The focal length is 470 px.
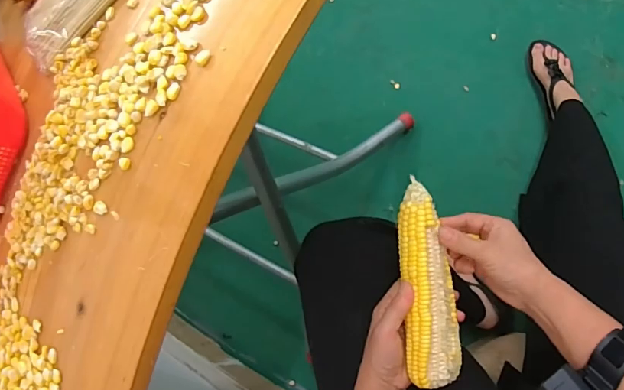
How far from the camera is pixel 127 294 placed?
0.307 m

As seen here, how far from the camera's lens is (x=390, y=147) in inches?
40.54

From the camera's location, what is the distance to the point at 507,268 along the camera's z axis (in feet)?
1.278

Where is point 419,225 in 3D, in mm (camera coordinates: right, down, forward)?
(98, 27, 424)

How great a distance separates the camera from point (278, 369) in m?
1.014

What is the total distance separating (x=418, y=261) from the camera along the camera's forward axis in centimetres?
41.9

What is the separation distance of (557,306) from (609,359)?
2.68 inches

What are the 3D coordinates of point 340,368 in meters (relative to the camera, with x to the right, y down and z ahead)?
(0.027, 0.195, 0.510)

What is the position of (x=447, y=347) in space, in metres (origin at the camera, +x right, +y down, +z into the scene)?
(0.125, 0.144, 0.414)

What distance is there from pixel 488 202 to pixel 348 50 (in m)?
0.490

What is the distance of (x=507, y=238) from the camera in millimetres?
402

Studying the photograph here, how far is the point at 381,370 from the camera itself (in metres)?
0.413

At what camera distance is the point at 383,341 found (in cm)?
41.0

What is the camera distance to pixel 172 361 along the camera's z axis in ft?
2.876
